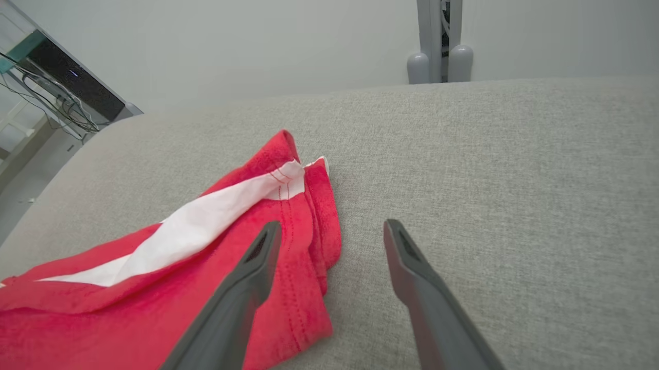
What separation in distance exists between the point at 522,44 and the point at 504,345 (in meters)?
0.493

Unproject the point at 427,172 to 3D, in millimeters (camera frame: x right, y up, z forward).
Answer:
(67, 22, 174)

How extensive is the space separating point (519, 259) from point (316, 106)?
0.734ft

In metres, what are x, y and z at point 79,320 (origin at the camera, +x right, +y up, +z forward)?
(-0.182, -0.085, 0.176)

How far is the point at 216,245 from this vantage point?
0.581 feet

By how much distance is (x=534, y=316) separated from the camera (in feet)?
0.373

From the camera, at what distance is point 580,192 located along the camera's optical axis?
0.440 feet

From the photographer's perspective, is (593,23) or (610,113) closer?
(610,113)

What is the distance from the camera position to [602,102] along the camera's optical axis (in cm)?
16.0

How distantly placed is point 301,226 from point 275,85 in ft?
1.851

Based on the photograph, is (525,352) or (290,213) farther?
(290,213)

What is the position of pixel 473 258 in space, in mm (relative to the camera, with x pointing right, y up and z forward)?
(78, -29, 135)

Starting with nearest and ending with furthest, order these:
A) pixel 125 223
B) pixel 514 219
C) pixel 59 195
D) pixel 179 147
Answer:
pixel 514 219
pixel 125 223
pixel 179 147
pixel 59 195

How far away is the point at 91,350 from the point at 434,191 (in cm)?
25.3

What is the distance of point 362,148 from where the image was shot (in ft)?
0.682

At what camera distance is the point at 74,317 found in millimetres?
177

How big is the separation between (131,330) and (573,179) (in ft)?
0.946

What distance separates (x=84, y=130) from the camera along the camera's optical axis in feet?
4.130

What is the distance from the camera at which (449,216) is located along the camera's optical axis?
0.152 meters

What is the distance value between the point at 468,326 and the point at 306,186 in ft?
0.444

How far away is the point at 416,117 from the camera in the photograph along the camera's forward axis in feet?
0.686

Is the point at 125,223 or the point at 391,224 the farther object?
the point at 125,223

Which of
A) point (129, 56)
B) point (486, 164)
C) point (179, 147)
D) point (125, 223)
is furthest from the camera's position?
point (129, 56)
